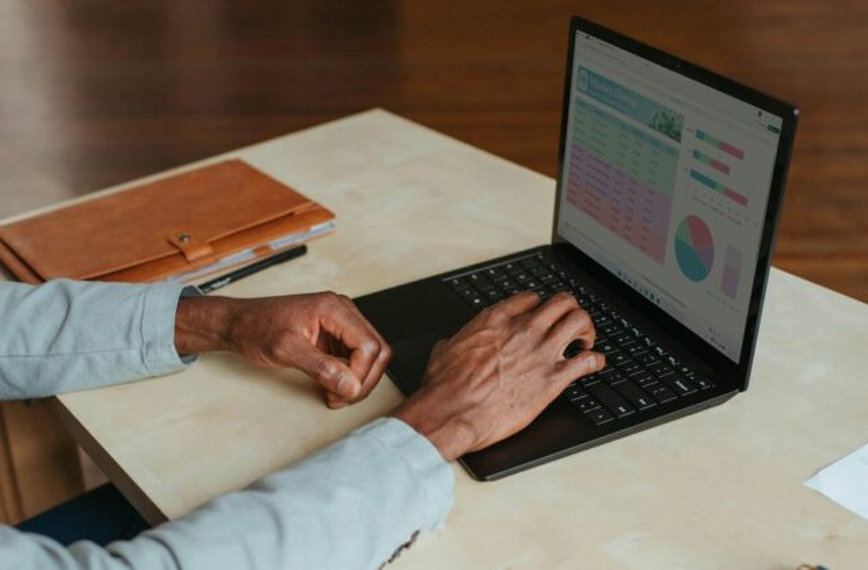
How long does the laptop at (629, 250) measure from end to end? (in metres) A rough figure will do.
Roughly 0.4 meters
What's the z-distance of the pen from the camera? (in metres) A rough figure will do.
Roughly 1.5 meters
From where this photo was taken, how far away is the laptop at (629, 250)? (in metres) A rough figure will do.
Roughly 1.3 meters
